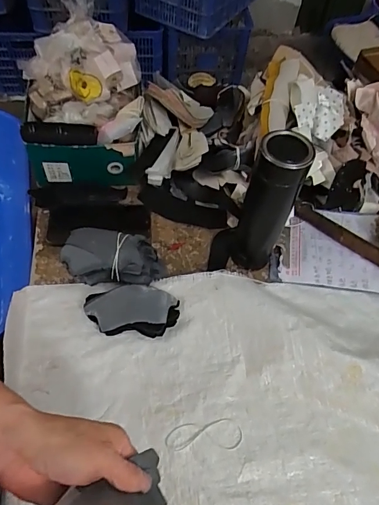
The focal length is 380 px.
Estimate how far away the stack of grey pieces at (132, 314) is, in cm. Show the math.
Opposite edges: (83, 307), (179, 313)
Real size ~ 13.4 cm
Size in the image = sqrt((179 - 83)**2 + (313 - 307)**2) = 96 px
Distance = focal length * real size / size in the image = 380 * 13.4 / 96 = 53.0 cm
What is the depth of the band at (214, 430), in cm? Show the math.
Opposite edges: (165, 436), (242, 435)
Real size ~ 9.3 cm
Size in the image = sqrt((242 - 165)**2 + (436 - 435)**2) = 77 px
Distance = focal length * real size / size in the image = 380 * 9.3 / 77 = 45.9 cm
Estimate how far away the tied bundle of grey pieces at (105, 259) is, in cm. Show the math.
Opposite edges: (60, 257), (157, 255)
Real size ~ 14.3 cm
Size in the image = sqrt((157 - 60)**2 + (257 - 255)**2) = 97 px
Distance = focal length * real size / size in the image = 380 * 14.3 / 97 = 56.0 cm
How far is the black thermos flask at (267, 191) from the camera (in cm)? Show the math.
Opposite edges: (295, 132), (241, 266)
Real size ~ 19.9 cm
Size in the image = sqrt((295 - 241)**2 + (266 - 132)**2) = 144 px
Distance = focal length * real size / size in the image = 380 * 19.9 / 144 = 52.5 cm
